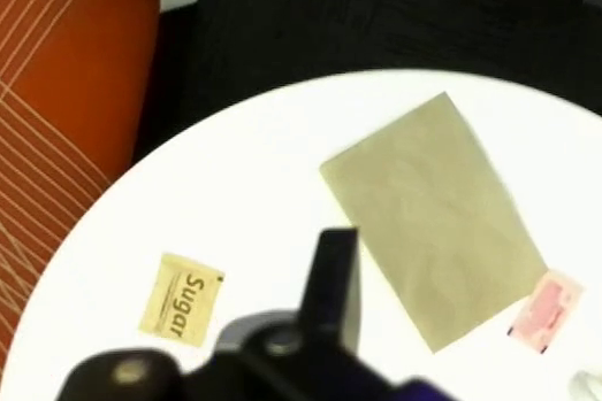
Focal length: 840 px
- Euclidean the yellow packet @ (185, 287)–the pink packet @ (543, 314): 26.3 centimetres
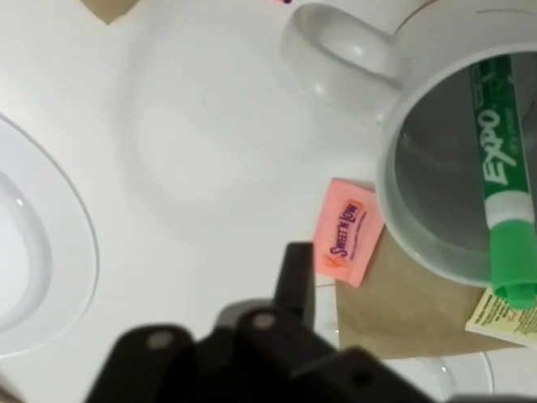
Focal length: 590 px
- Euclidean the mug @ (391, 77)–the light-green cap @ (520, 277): 7.7 centimetres
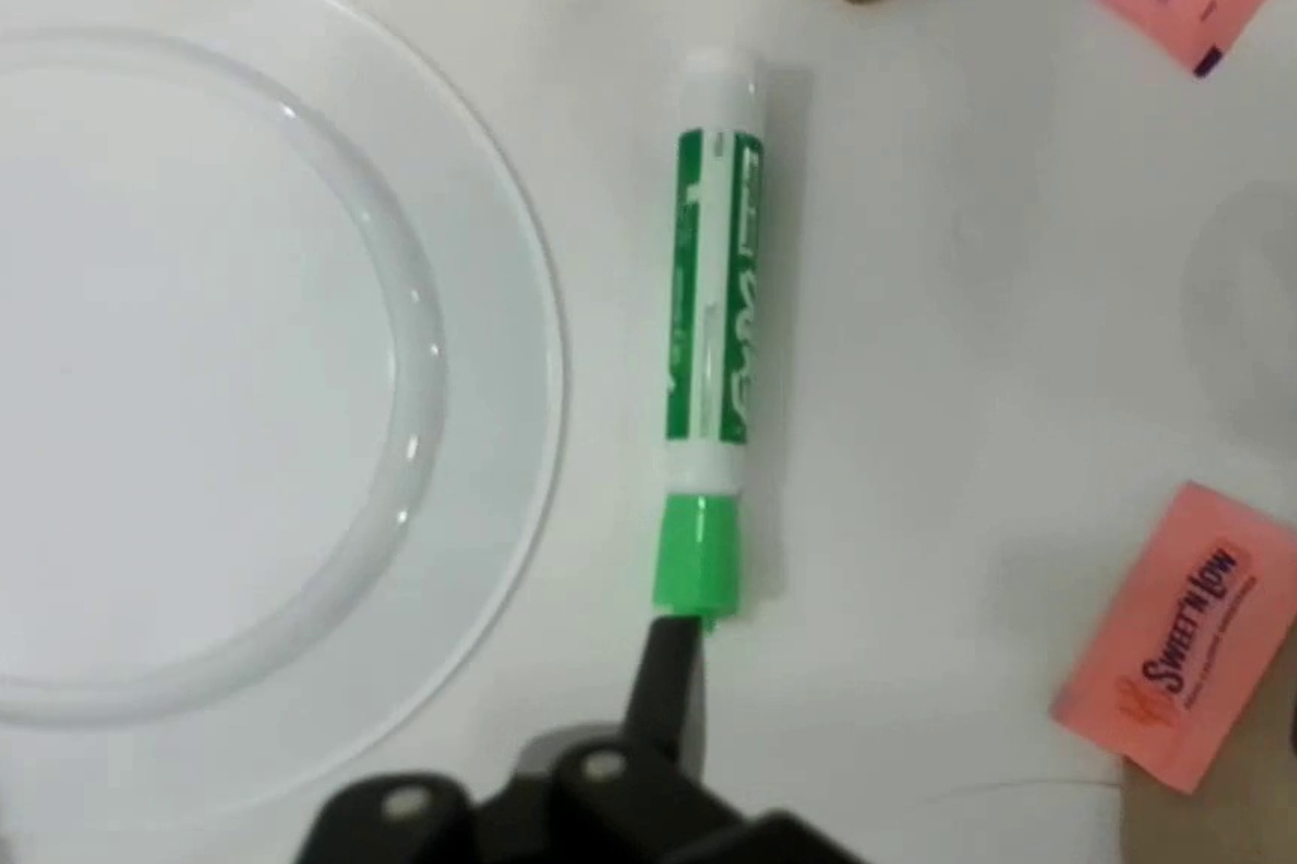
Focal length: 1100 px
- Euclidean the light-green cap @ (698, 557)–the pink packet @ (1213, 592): 11.3 centimetres
